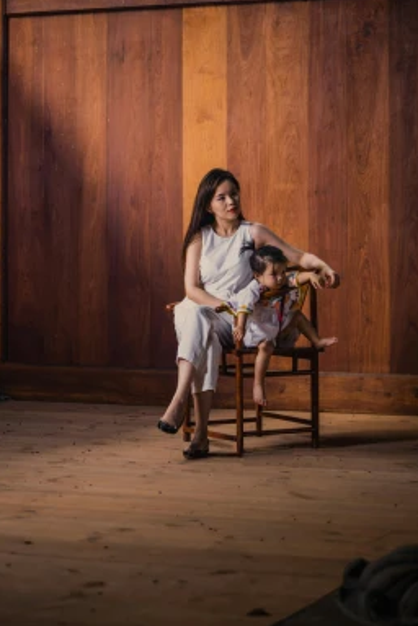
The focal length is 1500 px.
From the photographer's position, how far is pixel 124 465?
4991 mm

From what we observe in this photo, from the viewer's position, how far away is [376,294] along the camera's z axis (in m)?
6.36

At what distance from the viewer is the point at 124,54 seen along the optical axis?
6708 millimetres

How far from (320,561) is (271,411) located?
295 centimetres

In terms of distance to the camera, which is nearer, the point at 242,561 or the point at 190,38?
the point at 242,561

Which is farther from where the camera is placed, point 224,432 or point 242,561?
point 224,432

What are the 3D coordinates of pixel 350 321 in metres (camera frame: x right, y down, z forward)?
(0.60, 0.04, 6.41)

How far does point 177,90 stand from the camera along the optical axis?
663 centimetres

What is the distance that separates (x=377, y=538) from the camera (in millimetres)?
3744

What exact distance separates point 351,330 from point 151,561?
3064 millimetres

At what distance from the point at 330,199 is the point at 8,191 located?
154 centimetres

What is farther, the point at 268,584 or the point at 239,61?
the point at 239,61

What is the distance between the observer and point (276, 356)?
5.91 m

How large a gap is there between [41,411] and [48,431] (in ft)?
2.11

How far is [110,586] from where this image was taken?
127 inches

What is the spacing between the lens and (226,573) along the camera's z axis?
3363 mm

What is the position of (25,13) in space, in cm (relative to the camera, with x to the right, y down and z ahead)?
(-85, -138, 685)

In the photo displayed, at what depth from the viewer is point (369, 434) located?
5.80 m

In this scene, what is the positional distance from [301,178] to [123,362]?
117cm

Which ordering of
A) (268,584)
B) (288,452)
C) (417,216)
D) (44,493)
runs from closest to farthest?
(268,584), (44,493), (288,452), (417,216)

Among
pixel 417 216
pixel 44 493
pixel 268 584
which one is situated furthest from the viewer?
pixel 417 216

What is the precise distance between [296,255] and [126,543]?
1994mm

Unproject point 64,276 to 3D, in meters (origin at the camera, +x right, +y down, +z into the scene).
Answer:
(-0.66, -0.17, 6.86)
